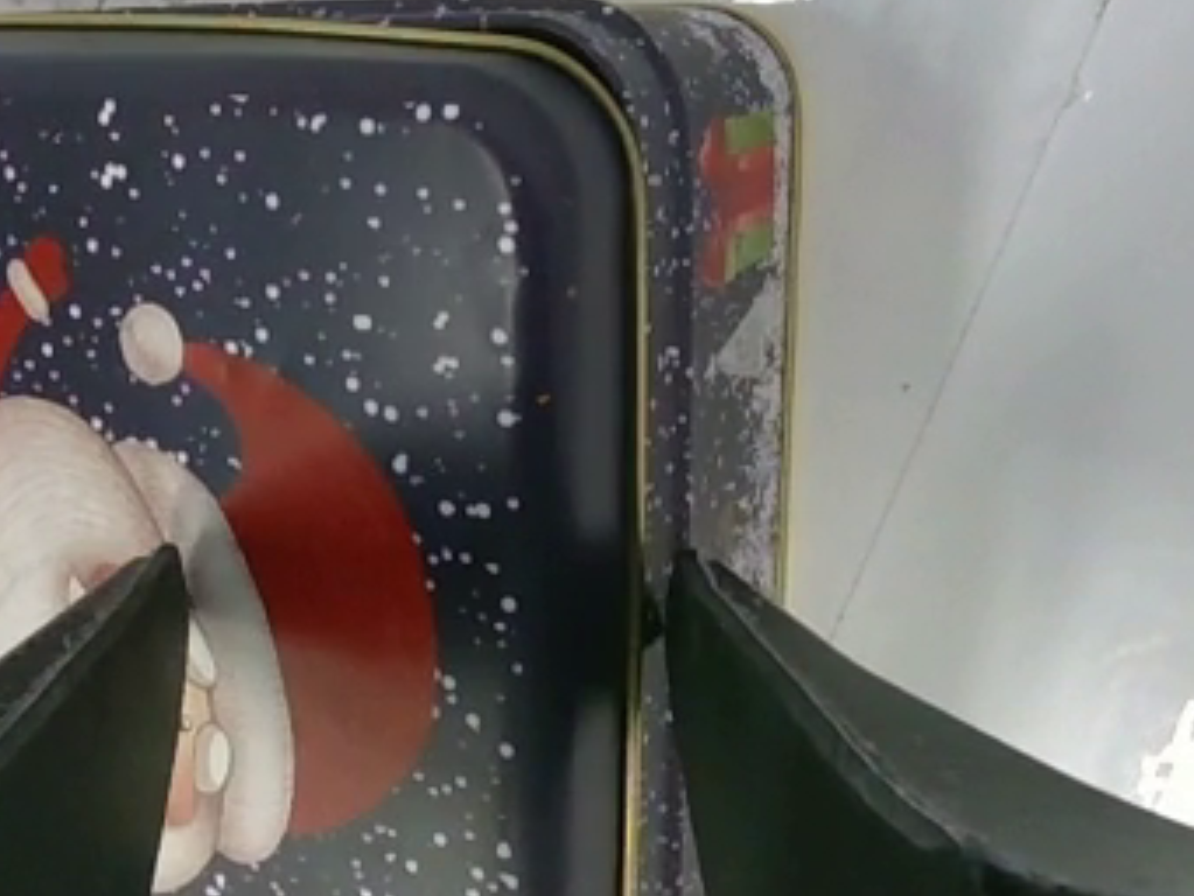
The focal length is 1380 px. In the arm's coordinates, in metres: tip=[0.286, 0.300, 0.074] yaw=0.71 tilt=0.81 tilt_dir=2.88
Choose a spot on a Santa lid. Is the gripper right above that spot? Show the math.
Santa lid: pixel (330, 554)
Where the gripper would land: (420, 593)
Offset right in the image: about -0.003 m
Offset up in the image: about 0.008 m
Image right, in the arm's axes = (cos(yaw), sin(yaw)) = (cos(0.71), sin(0.71)) = (0.758, 0.652)
Image up, in the arm's axes = (-sin(yaw), cos(yaw)) = (-0.652, 0.758)
Move = offset right * image right + offset up * image up = -0.003 * (0.758, 0.652) + 0.008 * (-0.652, 0.758) = (-0.007, 0.004) m
Target = tip + move = (0.286, 0.300) + (-0.007, 0.004) = (0.279, 0.304) m
Length of the move = sqrt((-0.007)^2 + 0.004^2) = 0.008 m
Lined up (within 0.02 m)? 0.008 < 0.02, so yes
